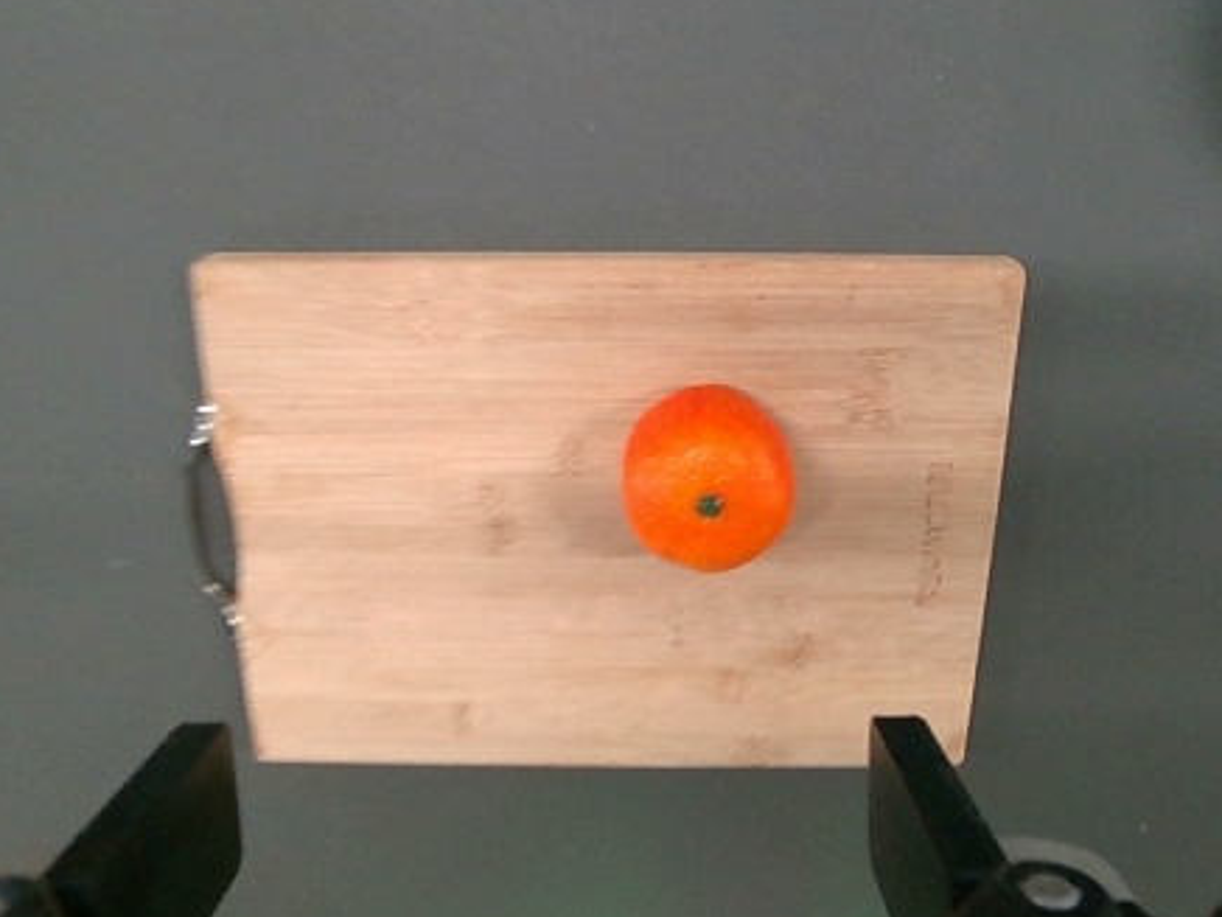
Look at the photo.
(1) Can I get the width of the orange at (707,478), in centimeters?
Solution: 6.5
